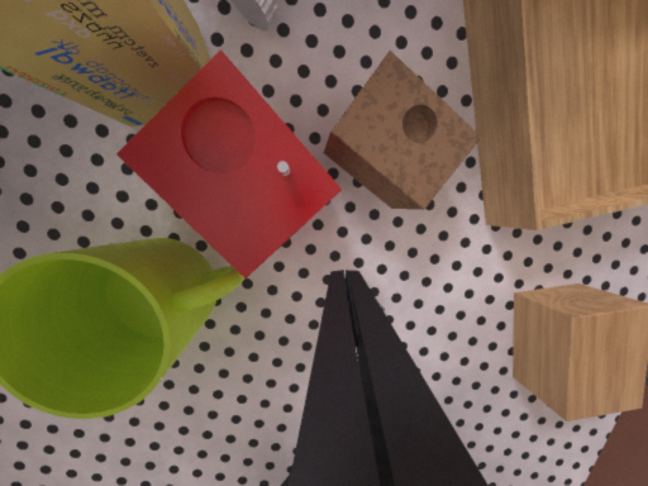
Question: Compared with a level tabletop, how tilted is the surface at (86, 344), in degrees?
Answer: 88°.

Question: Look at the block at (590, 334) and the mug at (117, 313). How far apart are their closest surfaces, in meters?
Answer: 0.208 metres.

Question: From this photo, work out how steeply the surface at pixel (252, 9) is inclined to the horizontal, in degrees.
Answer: 90°.

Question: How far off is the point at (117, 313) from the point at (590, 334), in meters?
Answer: 0.319 metres.

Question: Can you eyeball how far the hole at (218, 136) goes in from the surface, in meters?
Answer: 0.003 metres.

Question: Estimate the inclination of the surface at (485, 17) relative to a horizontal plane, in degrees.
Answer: 90°.

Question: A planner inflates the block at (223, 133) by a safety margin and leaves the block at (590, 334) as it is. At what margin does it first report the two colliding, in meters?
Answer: 0.172 metres.

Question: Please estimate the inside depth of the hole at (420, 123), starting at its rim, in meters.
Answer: 0.009 metres.

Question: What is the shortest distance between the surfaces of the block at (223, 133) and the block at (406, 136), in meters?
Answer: 0.018 metres.

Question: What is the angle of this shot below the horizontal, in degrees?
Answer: 80°.

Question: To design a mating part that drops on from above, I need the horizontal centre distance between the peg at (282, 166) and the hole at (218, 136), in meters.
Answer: 0.029 metres.

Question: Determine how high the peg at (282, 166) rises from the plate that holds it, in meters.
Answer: 0.011 metres.

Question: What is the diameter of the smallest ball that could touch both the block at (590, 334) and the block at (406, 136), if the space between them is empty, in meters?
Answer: 0.125 metres.

